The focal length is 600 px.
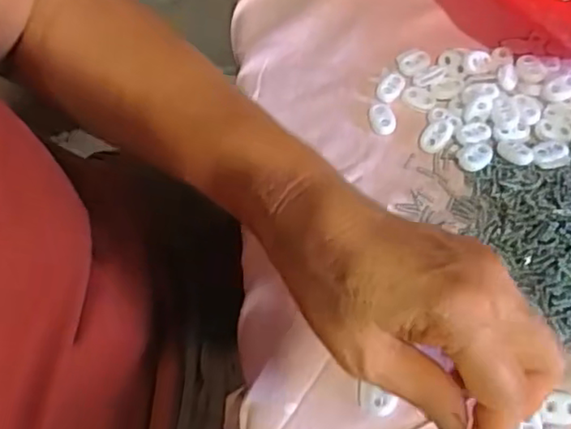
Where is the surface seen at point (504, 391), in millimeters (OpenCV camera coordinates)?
(85, 68, 230)

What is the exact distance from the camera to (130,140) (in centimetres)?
31.1

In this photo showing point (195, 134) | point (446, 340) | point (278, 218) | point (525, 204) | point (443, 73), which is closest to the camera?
point (446, 340)

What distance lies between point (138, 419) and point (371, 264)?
0.174 meters

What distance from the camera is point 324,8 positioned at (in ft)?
1.408

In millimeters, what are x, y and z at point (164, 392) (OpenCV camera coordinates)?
(-74, 109, 366)

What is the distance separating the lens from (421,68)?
393mm

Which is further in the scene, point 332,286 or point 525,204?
point 525,204

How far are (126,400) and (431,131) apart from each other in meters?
0.233

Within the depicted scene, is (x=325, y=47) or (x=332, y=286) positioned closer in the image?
(x=332, y=286)

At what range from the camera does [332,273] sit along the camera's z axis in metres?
0.242

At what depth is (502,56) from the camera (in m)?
0.391

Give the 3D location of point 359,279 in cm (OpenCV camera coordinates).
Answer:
(2.9, 2.6, 23.7)

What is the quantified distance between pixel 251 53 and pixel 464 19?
15.3 centimetres

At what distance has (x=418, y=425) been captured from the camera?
296mm

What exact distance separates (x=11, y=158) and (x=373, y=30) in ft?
0.850

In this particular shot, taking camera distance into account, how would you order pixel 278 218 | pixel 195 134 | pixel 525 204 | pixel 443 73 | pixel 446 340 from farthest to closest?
pixel 443 73
pixel 525 204
pixel 195 134
pixel 278 218
pixel 446 340

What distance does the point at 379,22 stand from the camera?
0.420 metres

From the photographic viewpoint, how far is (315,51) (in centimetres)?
41.4

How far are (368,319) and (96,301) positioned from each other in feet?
0.461

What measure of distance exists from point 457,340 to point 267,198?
96mm

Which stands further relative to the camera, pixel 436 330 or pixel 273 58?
pixel 273 58

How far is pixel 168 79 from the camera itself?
0.292m
